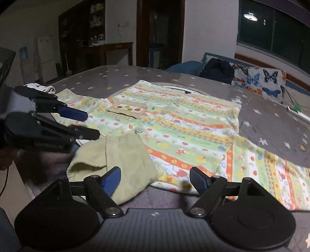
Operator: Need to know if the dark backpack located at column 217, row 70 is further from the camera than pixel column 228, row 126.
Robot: Yes
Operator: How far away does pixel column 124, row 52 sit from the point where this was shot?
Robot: 235.7 cm
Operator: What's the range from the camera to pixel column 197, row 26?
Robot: 155.9 cm
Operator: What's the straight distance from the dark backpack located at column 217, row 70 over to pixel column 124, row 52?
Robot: 187.9 cm
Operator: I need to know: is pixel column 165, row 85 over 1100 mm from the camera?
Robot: No
